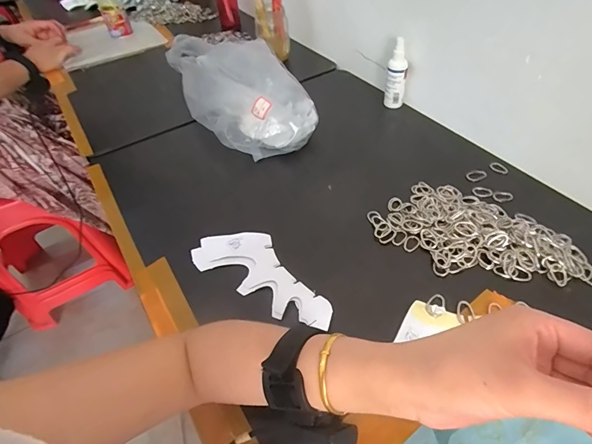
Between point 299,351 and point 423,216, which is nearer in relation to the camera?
point 299,351

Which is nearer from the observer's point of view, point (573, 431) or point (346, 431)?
point (346, 431)

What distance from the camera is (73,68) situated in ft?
2.972

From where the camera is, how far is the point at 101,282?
123.1cm

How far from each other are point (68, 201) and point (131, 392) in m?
0.939

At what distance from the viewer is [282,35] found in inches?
32.47

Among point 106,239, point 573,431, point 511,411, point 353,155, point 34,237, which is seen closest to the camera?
point 511,411

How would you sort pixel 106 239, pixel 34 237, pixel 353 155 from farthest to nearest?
pixel 34 237 → pixel 106 239 → pixel 353 155

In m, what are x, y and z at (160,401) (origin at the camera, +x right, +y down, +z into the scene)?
(-0.106, 0.142, 0.283)

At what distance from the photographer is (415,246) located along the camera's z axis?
47.6cm

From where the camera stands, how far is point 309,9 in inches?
31.95

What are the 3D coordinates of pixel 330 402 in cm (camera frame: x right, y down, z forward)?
(2.5, 12.4, 23.8)

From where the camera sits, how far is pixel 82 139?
0.978m

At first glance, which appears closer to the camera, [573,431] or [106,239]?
[573,431]

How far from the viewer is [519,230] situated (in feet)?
1.481

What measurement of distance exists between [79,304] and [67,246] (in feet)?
0.909

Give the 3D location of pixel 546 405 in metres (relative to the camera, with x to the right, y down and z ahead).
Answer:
(0.119, 0.087, 0.158)

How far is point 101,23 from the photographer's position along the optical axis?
100.5 cm

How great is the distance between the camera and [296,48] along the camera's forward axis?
2.780ft

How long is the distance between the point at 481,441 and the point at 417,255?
0.218 metres

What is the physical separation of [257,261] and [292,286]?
6.4 centimetres

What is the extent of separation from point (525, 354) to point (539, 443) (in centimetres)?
21.9

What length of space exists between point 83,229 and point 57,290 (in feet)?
0.791
